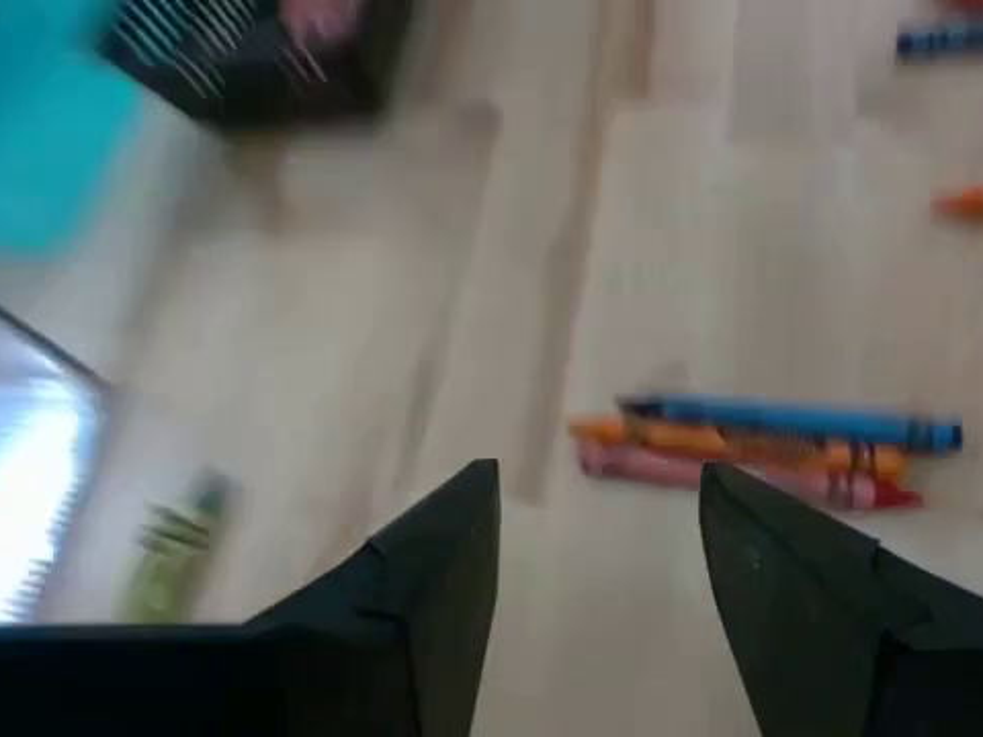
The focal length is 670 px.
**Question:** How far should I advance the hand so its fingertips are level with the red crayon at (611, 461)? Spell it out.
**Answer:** seven centimetres

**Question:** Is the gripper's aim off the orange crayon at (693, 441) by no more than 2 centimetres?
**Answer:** no

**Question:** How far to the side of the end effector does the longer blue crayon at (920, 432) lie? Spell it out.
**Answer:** right: nine centimetres

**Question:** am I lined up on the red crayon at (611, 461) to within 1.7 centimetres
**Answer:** no

